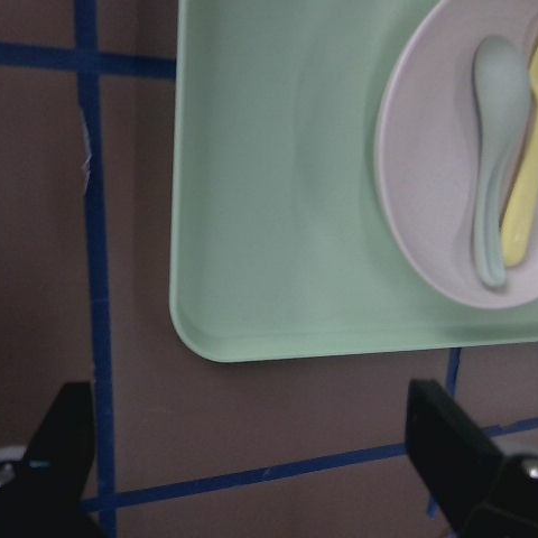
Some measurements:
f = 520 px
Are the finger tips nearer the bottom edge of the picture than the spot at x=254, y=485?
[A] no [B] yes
A
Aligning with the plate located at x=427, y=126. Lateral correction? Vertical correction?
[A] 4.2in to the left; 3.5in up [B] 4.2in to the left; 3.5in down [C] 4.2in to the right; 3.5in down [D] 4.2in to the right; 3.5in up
D
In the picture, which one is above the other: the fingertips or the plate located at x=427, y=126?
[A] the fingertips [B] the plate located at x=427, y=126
B
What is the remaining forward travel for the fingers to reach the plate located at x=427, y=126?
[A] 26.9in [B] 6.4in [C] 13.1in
B
